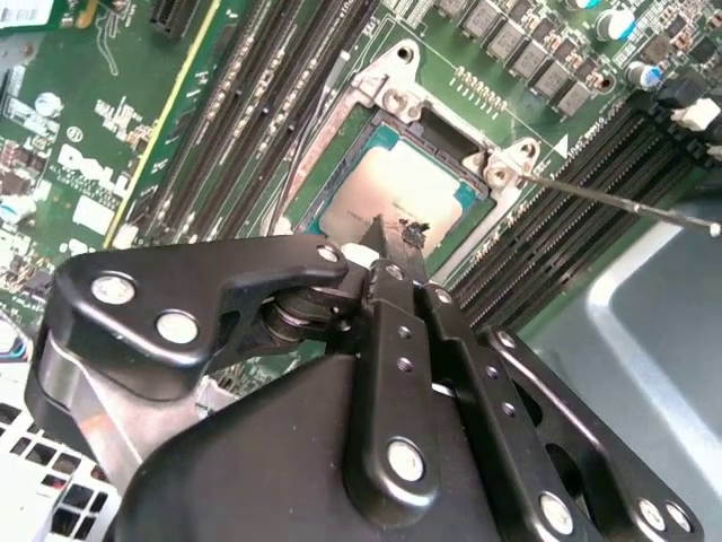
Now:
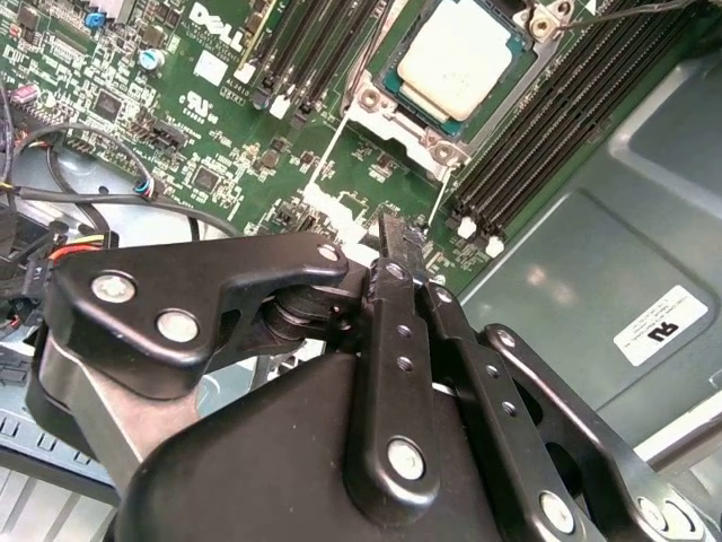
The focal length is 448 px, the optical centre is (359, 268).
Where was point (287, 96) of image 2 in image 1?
hidden
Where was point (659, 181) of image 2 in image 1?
[644, 383]
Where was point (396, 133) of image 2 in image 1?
hidden
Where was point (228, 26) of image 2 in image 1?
[108, 170]
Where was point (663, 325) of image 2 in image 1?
out of view
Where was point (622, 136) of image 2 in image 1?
[599, 292]
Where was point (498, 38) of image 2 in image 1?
[444, 189]
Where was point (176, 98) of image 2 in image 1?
[56, 247]
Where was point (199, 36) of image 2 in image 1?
[73, 181]
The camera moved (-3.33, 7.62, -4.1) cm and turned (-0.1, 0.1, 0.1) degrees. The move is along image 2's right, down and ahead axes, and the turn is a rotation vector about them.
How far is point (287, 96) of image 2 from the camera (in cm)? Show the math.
Match in image 1: hidden, so can't triangulate
Depth ≈ 21.0 cm
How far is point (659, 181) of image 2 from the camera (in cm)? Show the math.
Match in image 1: (644, 383)
Lens distortion: small
With the camera's turn undone = (644, 383) rotated by (0.1, -0.1, -0.1) degrees = (643, 382)
Shift in y = 382 - 181 = 201 px
Pixels from centre = 382 - 268 = 114 px
Depth = (focal length * move down - pixels from centre * move ahead) / shift = (448 * 7.62 - 114 * (-4.1)) / 201 = (3413.76 - (-467.4)) / 201 = 3881.16 / 201 = 19.3 cm
